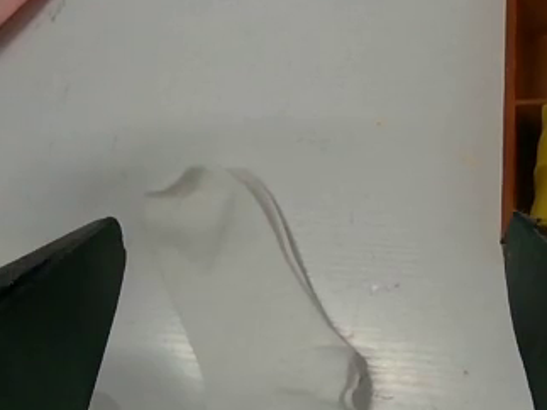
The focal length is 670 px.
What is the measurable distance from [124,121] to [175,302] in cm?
17.2

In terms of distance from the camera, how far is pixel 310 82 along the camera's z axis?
508mm

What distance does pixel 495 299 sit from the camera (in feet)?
1.292

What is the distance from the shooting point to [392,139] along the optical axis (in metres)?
0.463

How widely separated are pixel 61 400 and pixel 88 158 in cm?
45.8

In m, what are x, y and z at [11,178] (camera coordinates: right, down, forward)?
(-0.222, -0.023, 0.586)

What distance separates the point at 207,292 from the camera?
470 mm

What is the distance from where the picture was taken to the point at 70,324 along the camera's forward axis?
127 millimetres

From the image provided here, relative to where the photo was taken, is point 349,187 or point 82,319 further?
point 349,187

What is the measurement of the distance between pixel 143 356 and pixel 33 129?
0.810 ft

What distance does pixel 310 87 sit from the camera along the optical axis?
19.96 inches

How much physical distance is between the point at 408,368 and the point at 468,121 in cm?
17.0

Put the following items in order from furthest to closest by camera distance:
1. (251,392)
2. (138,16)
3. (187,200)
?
(138,16) → (187,200) → (251,392)

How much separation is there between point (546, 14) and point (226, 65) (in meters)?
0.254

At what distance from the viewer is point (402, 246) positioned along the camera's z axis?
430 millimetres

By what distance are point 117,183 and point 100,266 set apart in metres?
0.409

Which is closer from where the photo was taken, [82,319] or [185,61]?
[82,319]

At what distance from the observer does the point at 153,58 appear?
582 mm

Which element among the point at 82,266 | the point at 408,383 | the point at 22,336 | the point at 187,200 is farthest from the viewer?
the point at 187,200

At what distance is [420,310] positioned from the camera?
1.339 ft

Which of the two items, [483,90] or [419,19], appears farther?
[419,19]

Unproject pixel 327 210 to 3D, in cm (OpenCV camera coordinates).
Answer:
(3.8, 0.4, 46.0)

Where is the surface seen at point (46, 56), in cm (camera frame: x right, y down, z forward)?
(-21.2, -14.0, 63.5)
